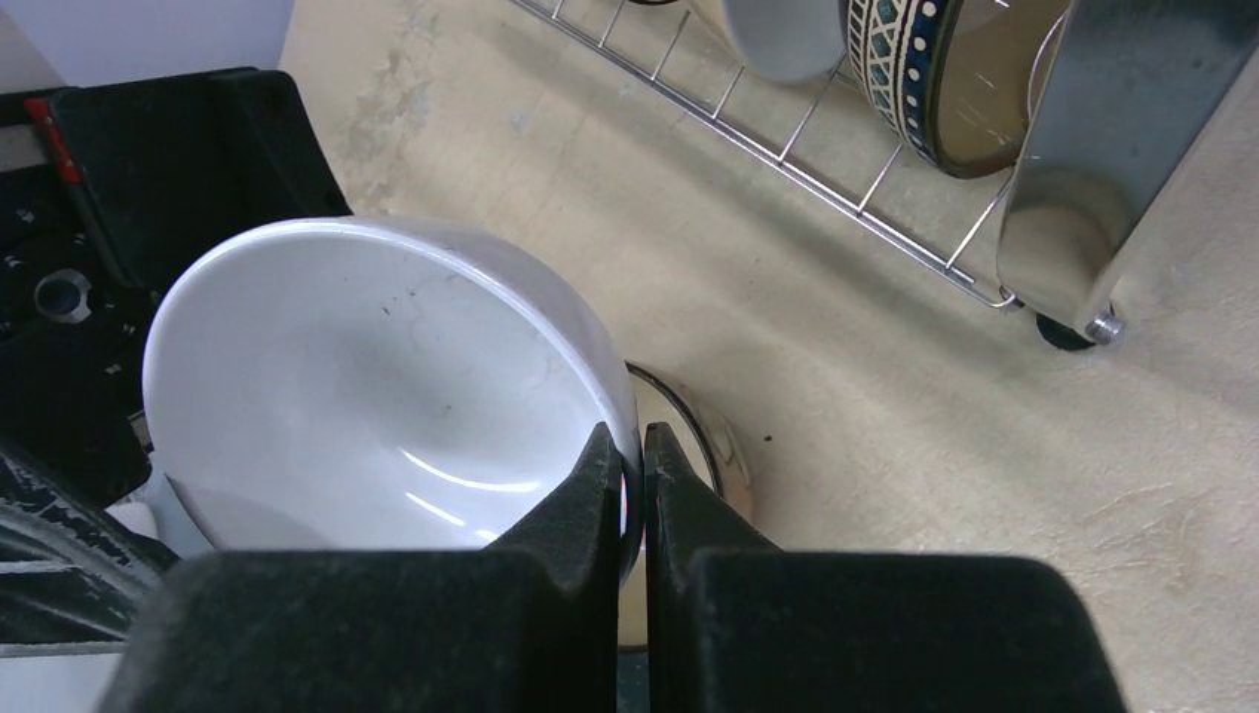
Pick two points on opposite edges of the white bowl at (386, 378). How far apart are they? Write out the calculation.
Real size ≈ 10.2 cm
Opposite edges: (143, 379), (631, 392)
Size in the image = √((631 - 143)² + (392 - 379)²) = 488 px
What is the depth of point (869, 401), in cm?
27.8
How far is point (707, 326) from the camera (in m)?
0.326
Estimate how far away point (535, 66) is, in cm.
39.5
